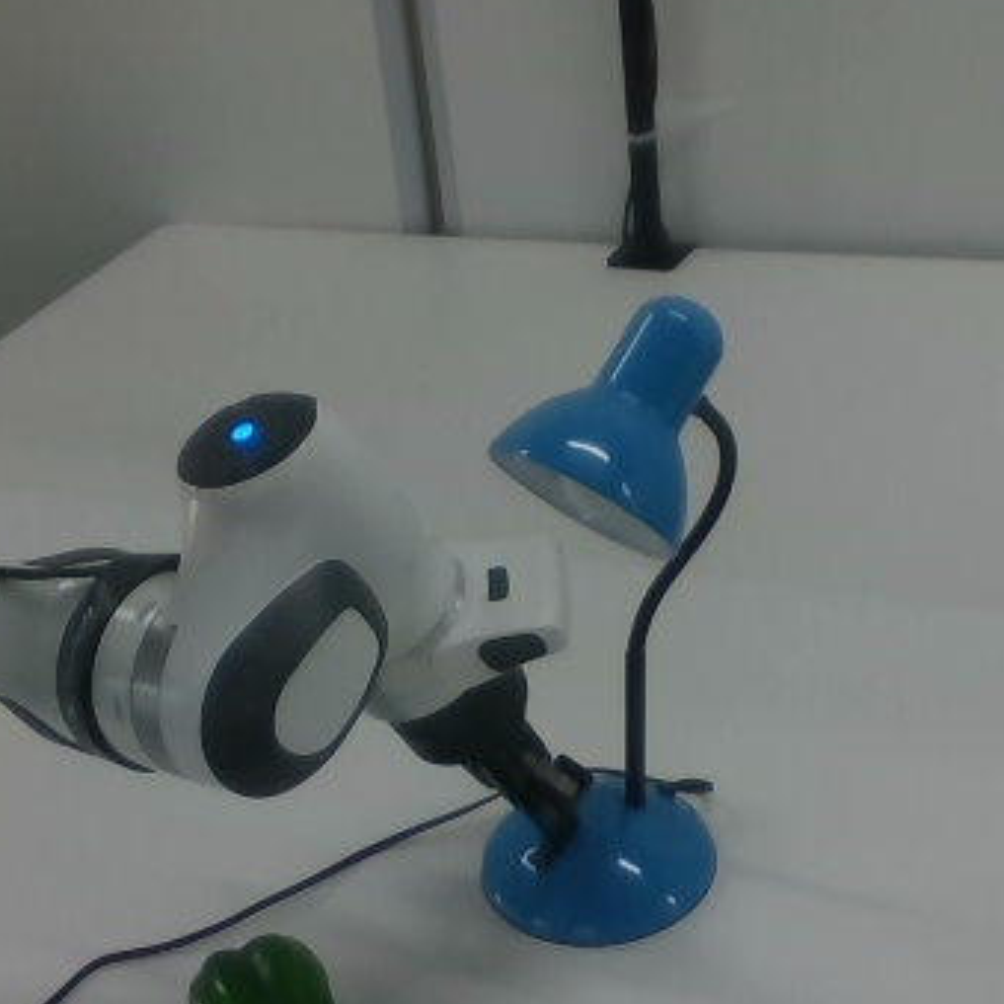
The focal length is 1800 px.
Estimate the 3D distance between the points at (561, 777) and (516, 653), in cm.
10.3
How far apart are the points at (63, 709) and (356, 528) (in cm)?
16.1
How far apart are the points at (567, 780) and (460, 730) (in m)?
0.072
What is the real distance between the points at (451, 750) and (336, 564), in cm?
16.4
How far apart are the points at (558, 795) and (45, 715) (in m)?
0.273
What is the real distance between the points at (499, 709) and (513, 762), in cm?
3.7
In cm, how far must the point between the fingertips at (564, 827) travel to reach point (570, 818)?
2.4
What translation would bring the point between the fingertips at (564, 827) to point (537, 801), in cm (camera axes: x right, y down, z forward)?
-1.8, -2.0, -4.5
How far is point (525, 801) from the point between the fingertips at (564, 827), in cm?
6.6
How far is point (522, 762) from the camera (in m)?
0.943
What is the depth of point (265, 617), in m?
0.779
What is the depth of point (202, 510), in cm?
78.8
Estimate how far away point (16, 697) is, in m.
0.832
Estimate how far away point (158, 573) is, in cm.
83.6
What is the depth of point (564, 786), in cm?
94.7
